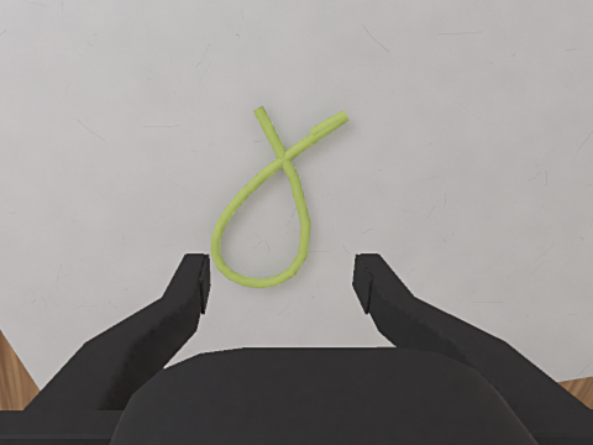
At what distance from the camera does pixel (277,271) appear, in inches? about 10.2 inches
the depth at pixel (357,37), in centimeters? about 20.7 centimeters
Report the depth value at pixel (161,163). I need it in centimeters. about 22.8 centimeters
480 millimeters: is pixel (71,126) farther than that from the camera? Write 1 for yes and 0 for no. 0
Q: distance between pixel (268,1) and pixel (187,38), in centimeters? about 4.7 centimeters
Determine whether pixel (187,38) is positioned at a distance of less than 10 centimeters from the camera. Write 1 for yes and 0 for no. 0
